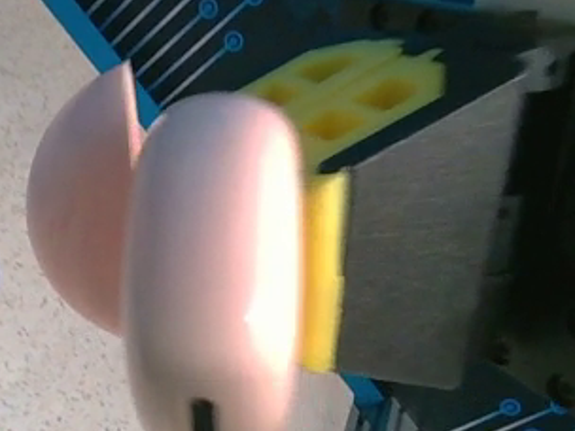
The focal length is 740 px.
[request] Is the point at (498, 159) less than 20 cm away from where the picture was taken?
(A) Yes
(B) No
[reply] (A)
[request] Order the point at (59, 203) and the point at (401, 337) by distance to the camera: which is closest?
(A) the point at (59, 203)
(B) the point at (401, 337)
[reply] (A)
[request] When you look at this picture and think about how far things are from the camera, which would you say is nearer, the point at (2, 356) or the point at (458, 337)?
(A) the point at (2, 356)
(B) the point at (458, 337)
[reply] (B)
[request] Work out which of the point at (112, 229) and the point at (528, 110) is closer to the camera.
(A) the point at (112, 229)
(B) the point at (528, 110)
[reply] (A)
